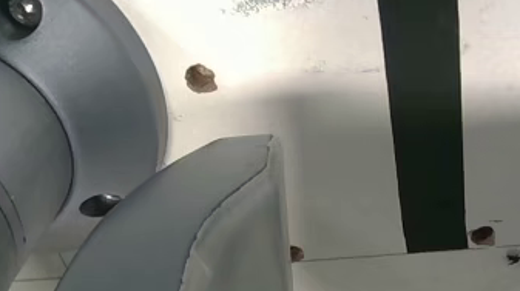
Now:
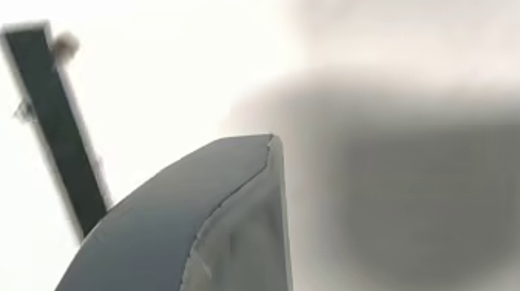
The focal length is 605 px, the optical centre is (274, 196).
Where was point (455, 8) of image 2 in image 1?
out of view
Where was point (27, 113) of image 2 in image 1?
out of view
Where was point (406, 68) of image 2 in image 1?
out of view
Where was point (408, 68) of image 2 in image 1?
out of view
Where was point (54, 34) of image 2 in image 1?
out of view
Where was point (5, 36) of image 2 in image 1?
out of view
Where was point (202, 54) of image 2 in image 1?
out of view
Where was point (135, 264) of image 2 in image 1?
on the gripper
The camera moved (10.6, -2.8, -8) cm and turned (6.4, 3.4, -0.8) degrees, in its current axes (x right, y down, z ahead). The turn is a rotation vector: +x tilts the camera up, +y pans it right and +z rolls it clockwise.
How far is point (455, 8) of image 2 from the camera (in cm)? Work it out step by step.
Match in image 1: out of view, so can't triangulate
Depth ~ 20.0 cm
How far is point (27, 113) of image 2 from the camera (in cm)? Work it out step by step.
Match in image 1: out of view, so can't triangulate
Depth ~ 23.0 cm
